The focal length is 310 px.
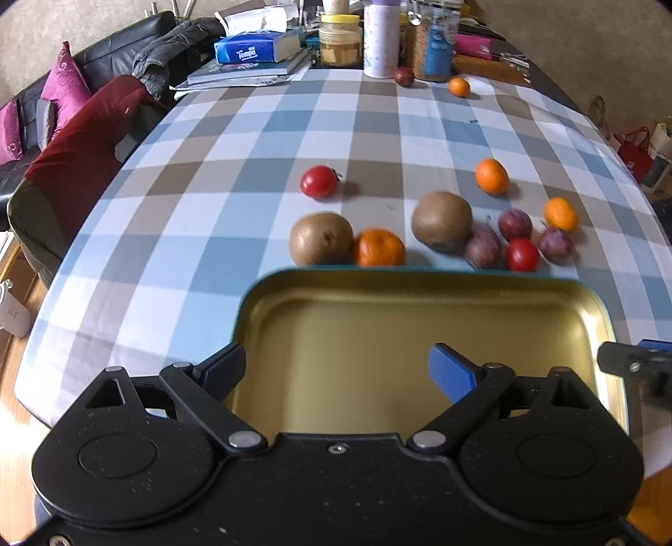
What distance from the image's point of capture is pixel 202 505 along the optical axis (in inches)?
1.56

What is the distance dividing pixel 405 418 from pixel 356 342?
2.70 inches

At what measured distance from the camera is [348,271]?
0.23m

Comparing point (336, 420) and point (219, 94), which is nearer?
point (336, 420)

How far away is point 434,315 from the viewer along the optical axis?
24.2 centimetres

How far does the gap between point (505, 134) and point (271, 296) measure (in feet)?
1.37

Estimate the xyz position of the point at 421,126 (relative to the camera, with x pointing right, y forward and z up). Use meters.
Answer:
(0.118, 0.402, 0.212)

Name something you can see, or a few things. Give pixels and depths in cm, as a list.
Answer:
- tray [420,282]: 23.9 cm

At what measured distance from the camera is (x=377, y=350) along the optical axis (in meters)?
0.23

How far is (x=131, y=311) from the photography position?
0.25 meters

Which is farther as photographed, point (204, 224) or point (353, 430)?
point (204, 224)

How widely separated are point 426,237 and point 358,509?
24.0 centimetres

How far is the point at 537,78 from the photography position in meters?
0.59

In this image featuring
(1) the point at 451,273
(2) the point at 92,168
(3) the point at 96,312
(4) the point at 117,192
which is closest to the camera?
(1) the point at 451,273

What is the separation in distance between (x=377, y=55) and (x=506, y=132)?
0.27 meters

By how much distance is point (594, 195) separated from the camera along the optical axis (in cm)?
33.1

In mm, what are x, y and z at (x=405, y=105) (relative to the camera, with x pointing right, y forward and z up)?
(105, 438, 268)

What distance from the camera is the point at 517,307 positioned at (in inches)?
9.50
